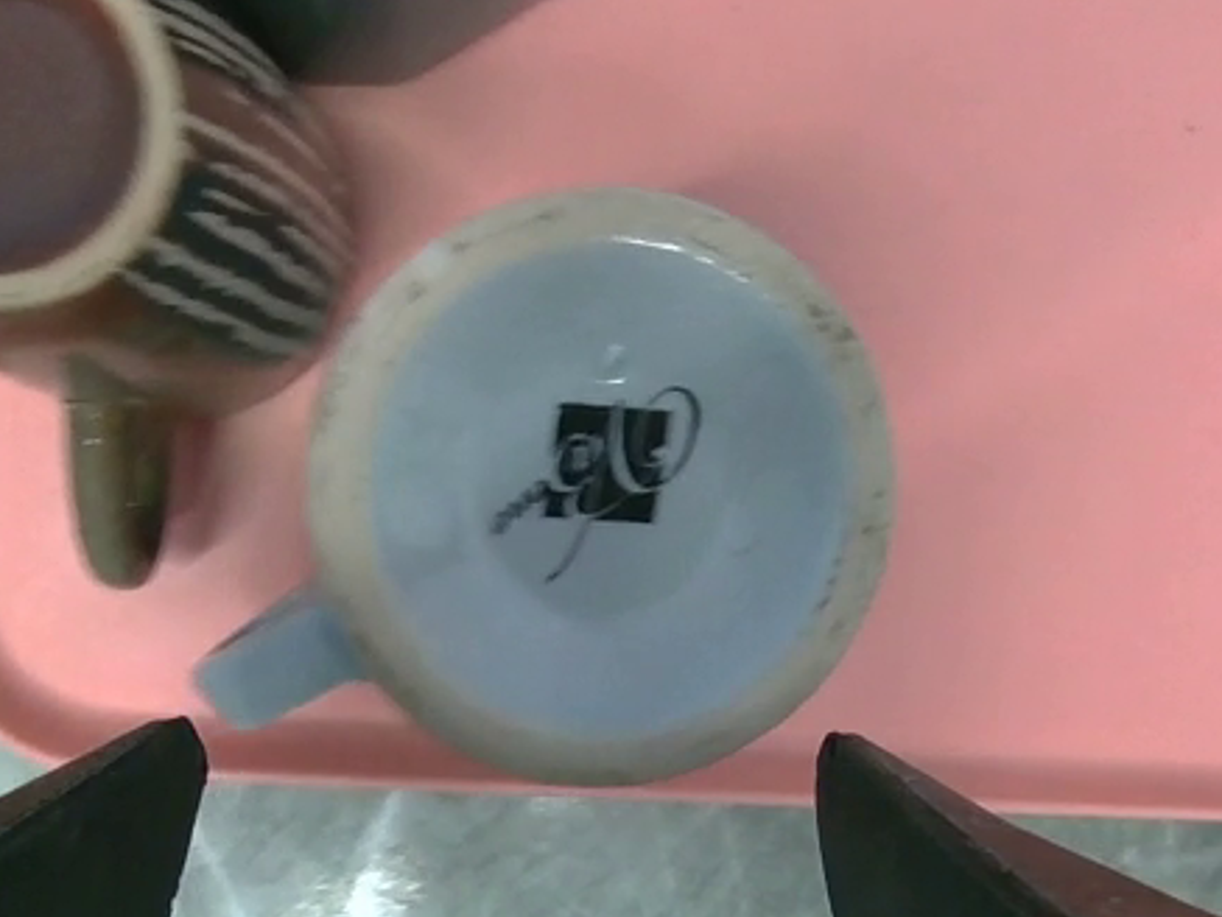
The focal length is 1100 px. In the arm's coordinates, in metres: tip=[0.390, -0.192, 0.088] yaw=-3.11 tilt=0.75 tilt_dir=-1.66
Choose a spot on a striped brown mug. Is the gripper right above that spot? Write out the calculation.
Striped brown mug: pixel (82, 177)
Spot straight below the gripper: (503, 754)
Gap right in the image ~ -0.047 m
Gap up in the image ~ 0.070 m
Image right, in the arm's axes = (cos(yaw), sin(yaw)) = (cos(-3.11), sin(-3.11)) = (-1.000, -0.032)
Image up, in the arm's axes = (-sin(yaw), cos(yaw)) = (0.032, -1.000)
Move = gap right * image right + gap up * image up = -0.047 * (-1.000, -0.032) + 0.070 * (0.032, -1.000) = (0.049, -0.068) m
New position = tip + move = (0.390, -0.192) + (0.049, -0.068) = (0.439, -0.260) m
Distance to move = sqrt(0.049**2 + (-0.068)**2) = 0.084 m
Lined up (within 0.02 m)? 0.084 >= 0.02, so no
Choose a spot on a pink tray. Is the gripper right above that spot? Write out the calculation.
Pink tray: pixel (1119, 197)
Spot straight below the gripper: (503, 754)
Gap right in the image ~ 0.126 m
Gap up in the image ~ 0.093 m
Image right, in the arm's axes = (cos(yaw), sin(yaw)) = (cos(-3.11), sin(-3.11)) = (-1.000, -0.032)
Image up, in the arm's axes = (-sin(yaw), cos(yaw)) = (0.032, -1.000)
Move = gap right * image right + gap up * image up = 0.126 * (-1.000, -0.032) + 0.093 * (0.032, -1.000) = (-0.123, -0.097) m
New position = tip + move = (0.390, -0.192) + (-0.123, -0.097) = (0.267, -0.289) m
Distance to move = sqrt((-0.123)**2 + (-0.097)**2) = 0.157 m
Lined up (within 0.02 m)? 0.157 >= 0.02, so no
